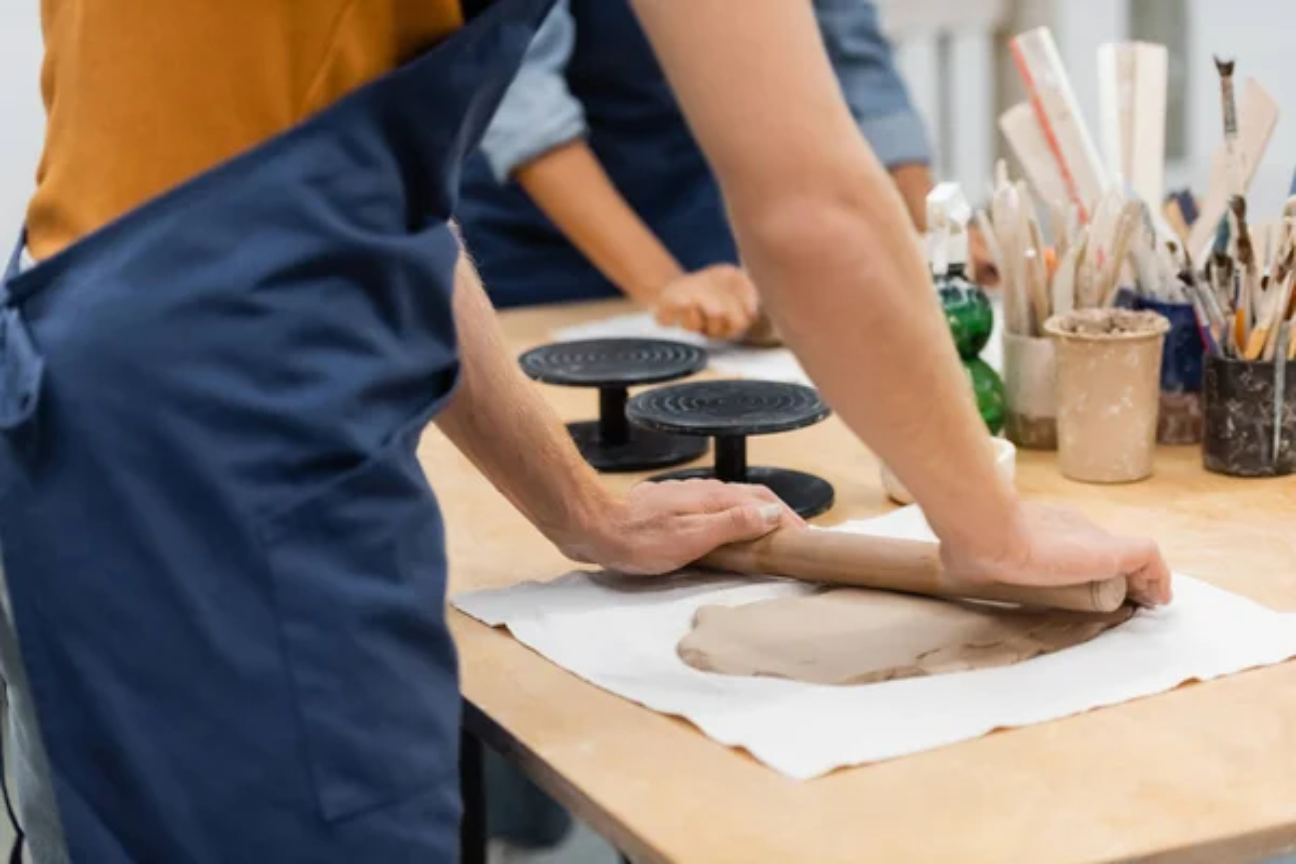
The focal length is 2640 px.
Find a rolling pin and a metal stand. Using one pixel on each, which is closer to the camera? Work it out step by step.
Rolling pin: at (893, 569), depth ≈ 212.8 cm
Metal stand: at (735, 428), depth ≈ 236.5 cm
Depths: 212.8 < 236.5
Closer: rolling pin
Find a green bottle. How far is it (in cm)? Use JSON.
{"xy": [962, 297], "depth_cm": 255.1}
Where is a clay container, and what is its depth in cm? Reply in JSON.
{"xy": [1107, 392], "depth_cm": 244.1}
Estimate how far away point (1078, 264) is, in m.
2.531
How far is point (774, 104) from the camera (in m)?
1.777
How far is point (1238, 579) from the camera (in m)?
2.180
